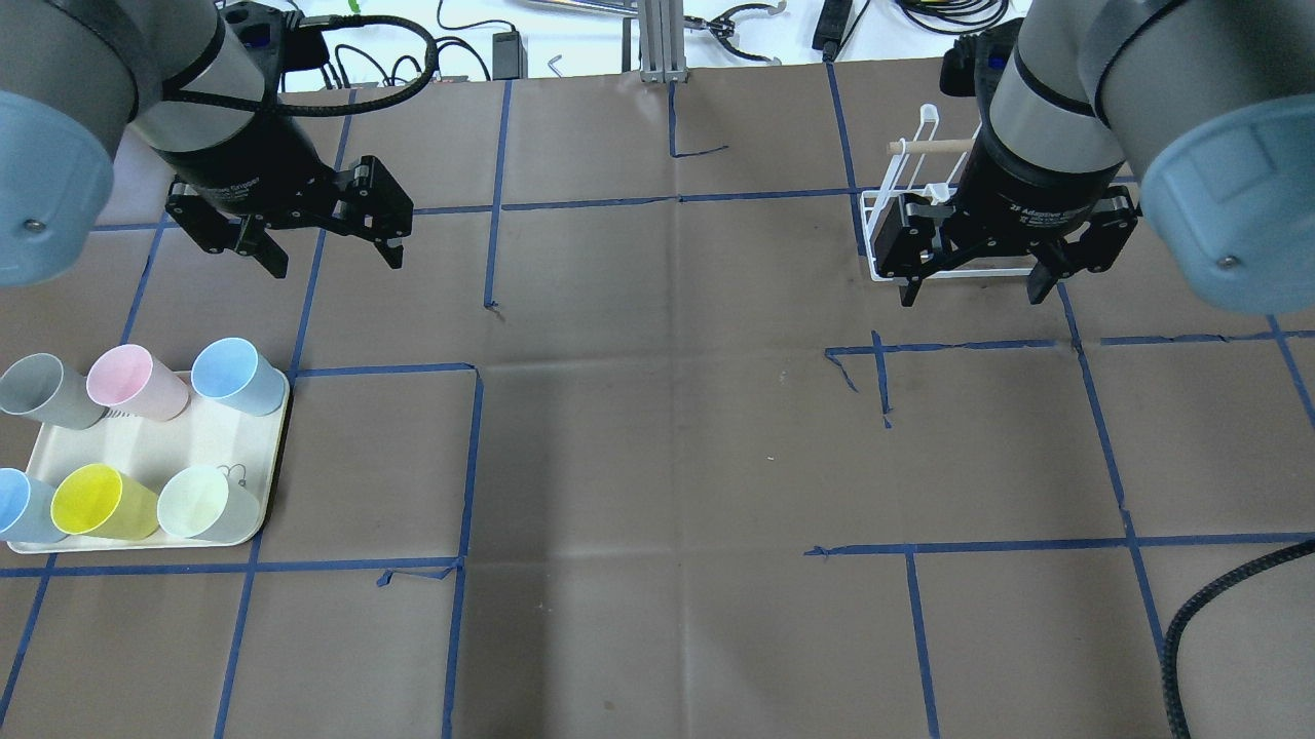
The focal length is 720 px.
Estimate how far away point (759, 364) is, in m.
0.873
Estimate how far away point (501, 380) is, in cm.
88.8
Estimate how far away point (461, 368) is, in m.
0.897
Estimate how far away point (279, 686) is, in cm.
75.1
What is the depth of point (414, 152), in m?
1.045
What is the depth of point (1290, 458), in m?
0.796
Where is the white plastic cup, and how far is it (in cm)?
(198, 502), 80.3 cm
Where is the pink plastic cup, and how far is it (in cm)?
(125, 378), 86.2 cm
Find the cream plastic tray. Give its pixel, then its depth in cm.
(207, 433), 87.3 cm
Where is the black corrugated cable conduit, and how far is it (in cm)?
(1174, 630), 72.9 cm
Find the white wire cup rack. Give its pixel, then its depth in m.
(924, 168), 0.975 m
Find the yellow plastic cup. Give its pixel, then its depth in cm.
(92, 500), 80.7 cm
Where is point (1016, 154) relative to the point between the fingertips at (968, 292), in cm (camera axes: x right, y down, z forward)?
-4.6, -5.4, -16.5
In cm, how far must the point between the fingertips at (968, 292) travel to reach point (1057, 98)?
22.0
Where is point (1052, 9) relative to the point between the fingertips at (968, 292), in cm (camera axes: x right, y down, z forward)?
-6.1, -9.7, -22.7
